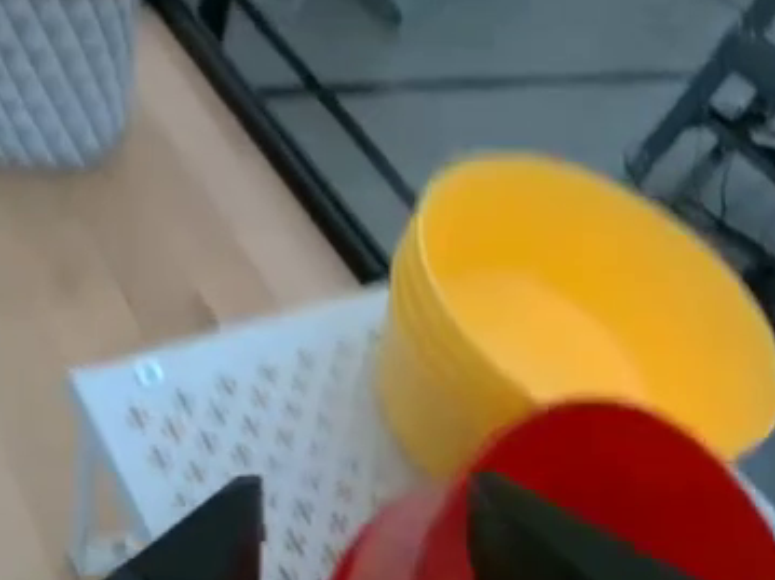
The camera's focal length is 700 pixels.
> Which way is the yellow bowl at pixel (564, 300) from the fingertips, left or right, and how far? I need it in centimetres.
Right by 8.8 cm.
> How far must I push the gripper forward so the fingertips line up with the yellow bowl at pixel (564, 300)? I need it in centimetres.
15.2 cm.
